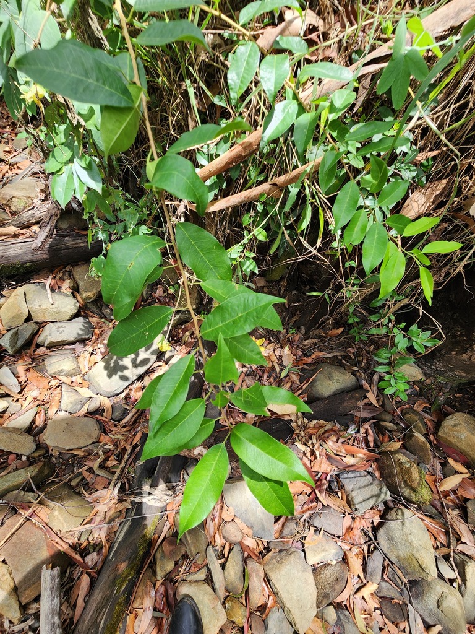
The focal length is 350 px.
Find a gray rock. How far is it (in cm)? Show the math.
Location: (407, 544)
Opposite edges: (388, 511), (427, 578)
Span in the image = √((427 − 388)² + (578 − 511)²) = 78 px
Actual span ≈ 18.3 cm
Depth = focal length × actual span / span in the image = 350 × 18.3 / 78 = 82.1 cm
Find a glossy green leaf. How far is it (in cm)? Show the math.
Location: (76, 74)
Opposite edges: (19, 57), (132, 97)
Span in the image = √((132 − 19)² + (97 − 57)²) = 120 px
Actual span ≈ 10.2 cm
Depth = focal length × actual span / span in the image = 350 × 10.2 / 120 = 29.7 cm
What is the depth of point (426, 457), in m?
0.937
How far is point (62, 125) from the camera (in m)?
0.590
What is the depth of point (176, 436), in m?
0.417
